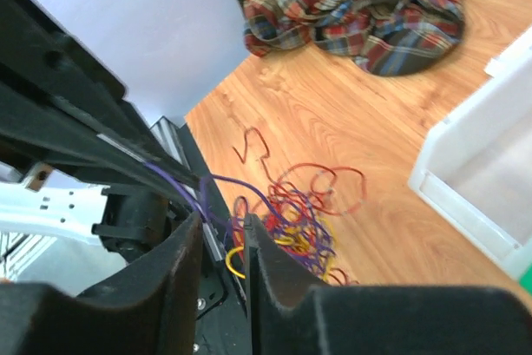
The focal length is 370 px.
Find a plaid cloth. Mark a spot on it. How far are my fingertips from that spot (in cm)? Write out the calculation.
Where the fingertips would meet: at (224, 223), depth ≈ 14.9 cm
Plaid cloth: at (379, 15), depth ≈ 47.8 cm
Ahead = object depth − fingertip depth = 47.8 − 14.9 = 32.9 cm
Right of the fingertips ≈ 18.7 cm
Down from the fingertips ≈ -22.4 cm
Total distance = √(ahead² + right² + down²) = √(32.9² + 18.7² + (-22.4)²) = 44.0 cm
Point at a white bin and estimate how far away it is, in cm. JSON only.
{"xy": [512, 172], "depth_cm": 34.3}
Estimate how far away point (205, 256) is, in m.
0.507
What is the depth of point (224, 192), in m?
0.553
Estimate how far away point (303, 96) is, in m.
0.545
